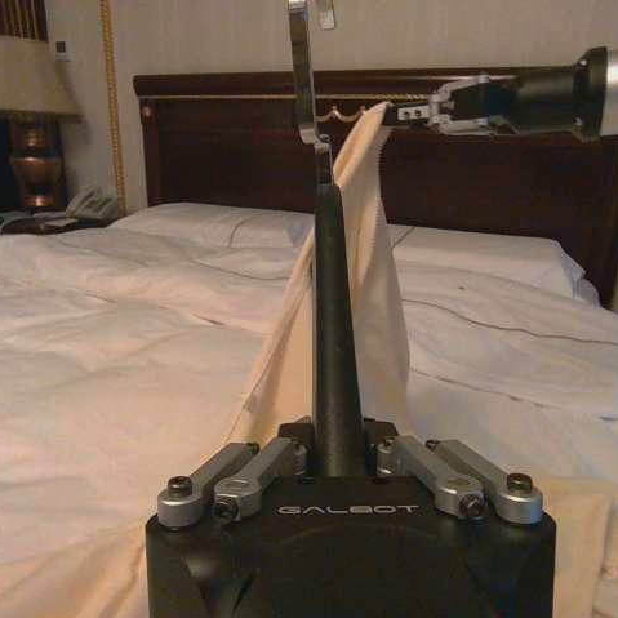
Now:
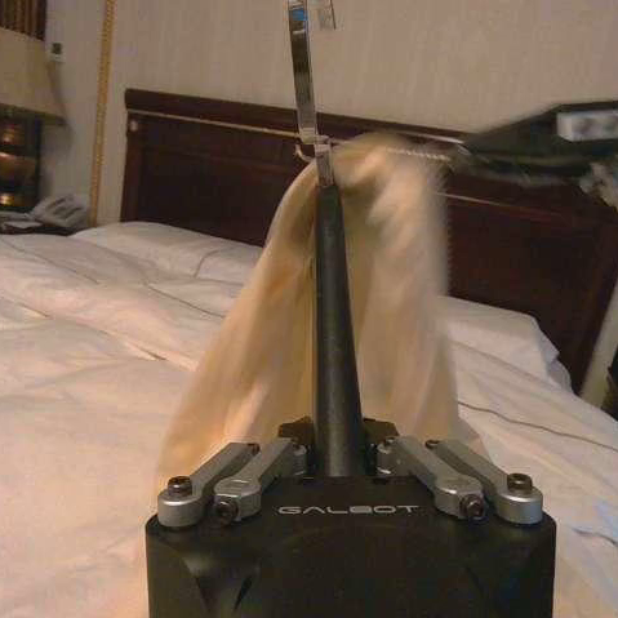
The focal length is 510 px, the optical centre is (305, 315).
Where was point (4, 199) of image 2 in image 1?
[38, 201]
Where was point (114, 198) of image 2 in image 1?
[139, 184]
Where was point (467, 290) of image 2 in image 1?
[488, 225]
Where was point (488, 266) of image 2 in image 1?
[507, 198]
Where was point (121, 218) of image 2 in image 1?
[149, 203]
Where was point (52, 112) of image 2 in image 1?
[68, 111]
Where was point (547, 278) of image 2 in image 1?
[567, 201]
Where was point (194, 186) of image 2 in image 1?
[213, 162]
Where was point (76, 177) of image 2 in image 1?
[100, 170]
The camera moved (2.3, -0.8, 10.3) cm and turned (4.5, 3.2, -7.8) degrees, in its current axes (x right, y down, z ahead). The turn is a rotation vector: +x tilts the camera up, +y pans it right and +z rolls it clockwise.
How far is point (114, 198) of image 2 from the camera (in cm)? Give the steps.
In image 1: (139, 184)
Lens distortion: small
With the camera's turn undone = (139, 184) rotated by (-4.5, -3.2, 7.8) degrees = (127, 201)
Parallax in x = 127 − 114 = 13 px
Pixels from centre = 127 − 305 = -178 px
Depth = (focal length × move right − pixels from centre × move ahead) ÷ parallax = (510 × 2.3 − (-178) × 10.3) ÷ 13 = (1173 − (-1833.4)) ÷ 13 = 3006.4 ÷ 13 = 231.3 cm
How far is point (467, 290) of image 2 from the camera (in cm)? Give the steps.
In image 1: (488, 225)
Lens distortion: small
With the camera's turn undone = (488, 225) rotated by (-4.5, -3.2, 7.8) degrees = (463, 290)
Parallax in x = 463 − 467 = -4 px, too small to triangulate
Estimated depth ≈ 171.9 cm
